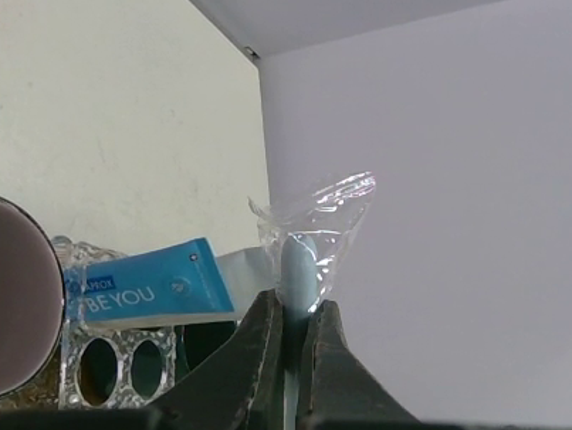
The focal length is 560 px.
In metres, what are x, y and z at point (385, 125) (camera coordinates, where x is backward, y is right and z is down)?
(-0.880, 0.157, -0.140)

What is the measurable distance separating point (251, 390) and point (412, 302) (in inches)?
30.25

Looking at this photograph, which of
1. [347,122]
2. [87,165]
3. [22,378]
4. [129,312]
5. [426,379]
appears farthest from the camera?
[347,122]

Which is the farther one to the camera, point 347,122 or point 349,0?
point 347,122

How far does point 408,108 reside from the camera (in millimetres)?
871

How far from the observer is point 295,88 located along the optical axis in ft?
3.105

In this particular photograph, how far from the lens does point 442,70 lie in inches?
33.88

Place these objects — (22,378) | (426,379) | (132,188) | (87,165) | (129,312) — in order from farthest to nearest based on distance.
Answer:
(426,379) → (132,188) → (87,165) → (129,312) → (22,378)

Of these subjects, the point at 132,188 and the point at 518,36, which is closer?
the point at 132,188

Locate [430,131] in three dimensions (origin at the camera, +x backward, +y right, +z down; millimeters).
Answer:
(-852, 223, -128)

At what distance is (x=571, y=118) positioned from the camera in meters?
0.780

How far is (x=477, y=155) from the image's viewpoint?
2.692ft

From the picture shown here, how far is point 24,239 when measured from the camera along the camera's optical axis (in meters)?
0.273

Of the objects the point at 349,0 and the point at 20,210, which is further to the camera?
the point at 349,0

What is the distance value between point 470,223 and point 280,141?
0.337 meters

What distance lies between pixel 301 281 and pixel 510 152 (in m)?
0.753

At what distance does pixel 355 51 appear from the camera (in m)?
0.919

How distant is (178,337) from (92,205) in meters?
0.171

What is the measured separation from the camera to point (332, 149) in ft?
2.969

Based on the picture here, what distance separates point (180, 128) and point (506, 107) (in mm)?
478

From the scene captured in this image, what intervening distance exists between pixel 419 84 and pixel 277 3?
0.247 m

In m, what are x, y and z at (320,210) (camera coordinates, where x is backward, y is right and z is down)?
(-0.142, 0.009, -0.001)

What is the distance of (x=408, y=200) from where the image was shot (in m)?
0.847
